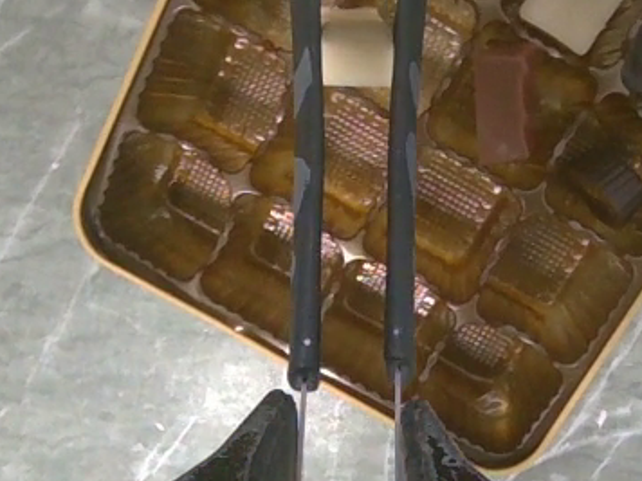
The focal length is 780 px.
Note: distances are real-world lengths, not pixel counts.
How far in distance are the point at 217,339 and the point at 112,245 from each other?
0.073 meters

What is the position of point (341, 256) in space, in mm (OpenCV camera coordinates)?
(8, 6, 268)

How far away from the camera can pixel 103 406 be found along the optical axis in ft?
1.138

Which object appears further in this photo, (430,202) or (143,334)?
(143,334)

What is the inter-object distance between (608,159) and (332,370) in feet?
0.382

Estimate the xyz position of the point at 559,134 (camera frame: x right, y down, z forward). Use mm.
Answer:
(77, -34, 249)

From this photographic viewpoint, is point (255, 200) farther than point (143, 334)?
No

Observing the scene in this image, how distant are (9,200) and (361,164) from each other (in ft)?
0.532

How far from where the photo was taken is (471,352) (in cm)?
26.8

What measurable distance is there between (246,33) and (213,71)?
0.056 feet

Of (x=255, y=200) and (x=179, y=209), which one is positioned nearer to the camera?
(x=255, y=200)

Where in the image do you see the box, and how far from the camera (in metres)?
(107, 242), 0.278 metres

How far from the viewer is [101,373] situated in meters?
0.344

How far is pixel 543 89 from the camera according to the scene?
247 millimetres

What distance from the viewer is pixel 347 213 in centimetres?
26.6

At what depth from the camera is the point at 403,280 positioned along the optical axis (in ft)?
0.492

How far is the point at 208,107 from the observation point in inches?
10.72

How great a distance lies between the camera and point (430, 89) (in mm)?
254
